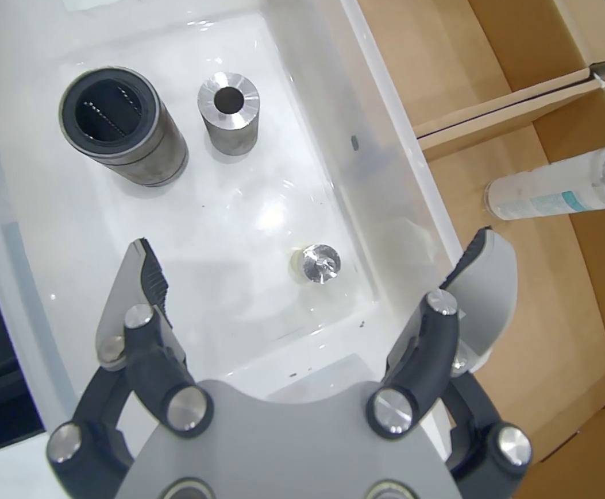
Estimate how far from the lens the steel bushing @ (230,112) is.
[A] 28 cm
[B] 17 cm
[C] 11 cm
B
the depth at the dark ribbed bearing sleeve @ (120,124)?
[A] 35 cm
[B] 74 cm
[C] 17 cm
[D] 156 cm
C
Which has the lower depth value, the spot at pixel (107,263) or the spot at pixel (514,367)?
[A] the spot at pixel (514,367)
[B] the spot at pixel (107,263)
B
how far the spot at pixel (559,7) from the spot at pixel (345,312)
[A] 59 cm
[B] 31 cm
B
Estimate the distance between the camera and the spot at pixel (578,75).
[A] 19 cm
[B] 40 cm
A
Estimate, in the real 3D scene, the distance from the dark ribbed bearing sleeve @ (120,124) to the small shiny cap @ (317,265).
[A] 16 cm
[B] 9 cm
A
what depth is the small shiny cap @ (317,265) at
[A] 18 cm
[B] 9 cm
A
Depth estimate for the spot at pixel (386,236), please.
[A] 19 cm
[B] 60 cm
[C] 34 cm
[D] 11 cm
A
